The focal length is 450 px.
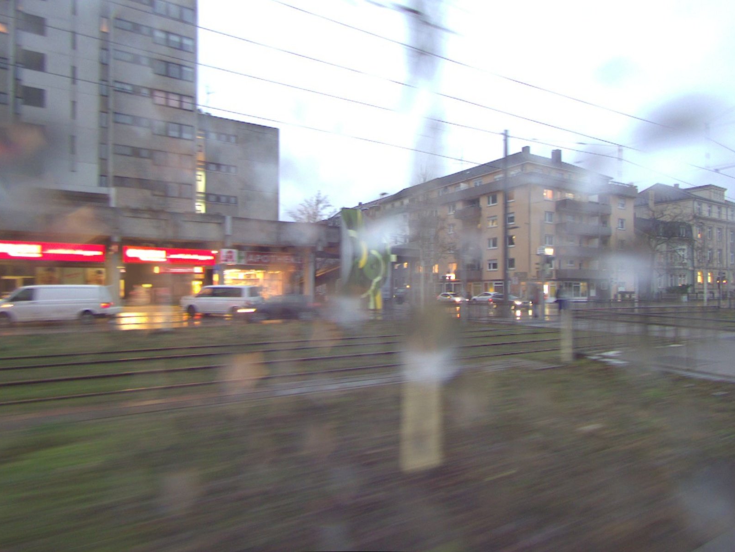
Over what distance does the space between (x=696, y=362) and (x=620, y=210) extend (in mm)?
63453

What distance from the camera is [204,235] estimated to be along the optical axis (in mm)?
31774

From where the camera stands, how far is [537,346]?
1065 cm

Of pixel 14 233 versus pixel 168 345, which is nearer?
pixel 168 345

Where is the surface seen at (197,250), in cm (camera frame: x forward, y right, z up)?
(3298, -1247, 180)

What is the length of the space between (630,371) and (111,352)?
9.86 metres

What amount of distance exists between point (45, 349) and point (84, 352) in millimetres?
942

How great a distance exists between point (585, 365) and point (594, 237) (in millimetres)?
58399

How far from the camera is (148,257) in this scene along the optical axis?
102ft

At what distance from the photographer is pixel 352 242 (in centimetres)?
3857

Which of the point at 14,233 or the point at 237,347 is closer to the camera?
the point at 237,347

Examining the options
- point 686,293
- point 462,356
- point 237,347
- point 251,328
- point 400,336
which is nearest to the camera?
point 462,356

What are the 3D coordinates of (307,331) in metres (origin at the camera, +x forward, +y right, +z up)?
(13.59, -1.82, -1.62)

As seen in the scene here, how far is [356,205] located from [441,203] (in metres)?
32.3

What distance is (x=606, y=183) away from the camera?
61.1 metres

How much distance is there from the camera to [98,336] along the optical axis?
39.2ft

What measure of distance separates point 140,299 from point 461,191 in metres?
44.0

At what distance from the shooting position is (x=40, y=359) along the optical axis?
853 cm

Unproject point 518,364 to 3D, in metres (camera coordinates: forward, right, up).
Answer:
(7.90, 2.61, -1.47)

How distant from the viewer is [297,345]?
34.7 feet

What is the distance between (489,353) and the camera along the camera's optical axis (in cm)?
932

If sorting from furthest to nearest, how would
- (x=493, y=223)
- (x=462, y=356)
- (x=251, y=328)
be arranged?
(x=493, y=223)
(x=251, y=328)
(x=462, y=356)

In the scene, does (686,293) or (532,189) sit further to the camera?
(686,293)
